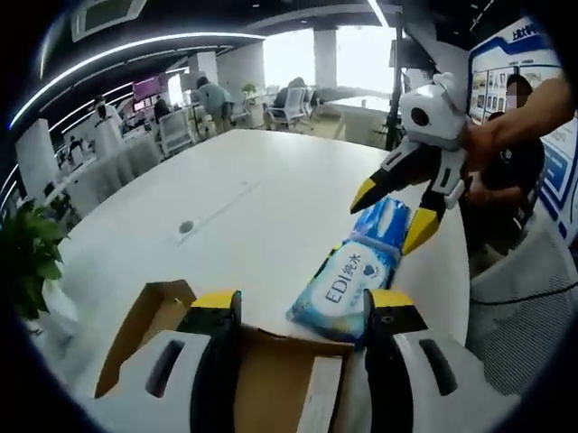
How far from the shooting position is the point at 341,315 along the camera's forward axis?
0.602 feet

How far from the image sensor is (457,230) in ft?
1.127

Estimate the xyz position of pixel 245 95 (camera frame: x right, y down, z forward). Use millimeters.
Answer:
(-1094, -2402, 3419)

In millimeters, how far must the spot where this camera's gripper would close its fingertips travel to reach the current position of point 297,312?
117

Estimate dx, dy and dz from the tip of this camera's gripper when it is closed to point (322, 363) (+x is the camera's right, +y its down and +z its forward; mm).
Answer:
(27, 99, 15)

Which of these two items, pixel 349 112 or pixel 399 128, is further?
pixel 349 112

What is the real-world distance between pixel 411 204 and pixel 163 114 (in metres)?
3.027

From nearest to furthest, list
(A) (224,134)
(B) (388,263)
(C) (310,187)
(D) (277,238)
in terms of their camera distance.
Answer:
1. (B) (388,263)
2. (D) (277,238)
3. (C) (310,187)
4. (A) (224,134)

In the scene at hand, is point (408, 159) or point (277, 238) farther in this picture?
point (277, 238)

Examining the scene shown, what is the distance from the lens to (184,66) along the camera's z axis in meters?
4.144

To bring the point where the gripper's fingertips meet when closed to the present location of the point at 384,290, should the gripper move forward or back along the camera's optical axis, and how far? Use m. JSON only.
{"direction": "back", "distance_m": 0.026}

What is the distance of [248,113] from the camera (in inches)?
136.24

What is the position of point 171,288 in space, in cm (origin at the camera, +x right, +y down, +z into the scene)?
(-15.8, 10.0, 18.7)

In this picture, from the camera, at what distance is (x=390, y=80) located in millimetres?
3280

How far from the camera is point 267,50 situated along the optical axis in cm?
402.0

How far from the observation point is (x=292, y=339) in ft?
0.492

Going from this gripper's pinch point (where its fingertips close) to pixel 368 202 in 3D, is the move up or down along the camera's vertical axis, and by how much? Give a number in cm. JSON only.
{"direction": "up", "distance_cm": 5.9}

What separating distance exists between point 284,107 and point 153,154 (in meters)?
2.565

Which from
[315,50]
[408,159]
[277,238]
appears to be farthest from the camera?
[315,50]

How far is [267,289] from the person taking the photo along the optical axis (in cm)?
27.9

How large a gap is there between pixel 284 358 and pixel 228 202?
1.250ft

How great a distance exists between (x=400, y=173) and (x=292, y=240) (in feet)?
0.748

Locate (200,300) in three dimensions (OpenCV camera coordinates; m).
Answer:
(-0.051, 0.049, 0.084)

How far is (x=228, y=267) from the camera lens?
1.023 ft

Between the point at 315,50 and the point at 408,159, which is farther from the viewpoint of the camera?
the point at 315,50

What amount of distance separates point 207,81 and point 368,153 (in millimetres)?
3303

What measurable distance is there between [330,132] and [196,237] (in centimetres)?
354.4
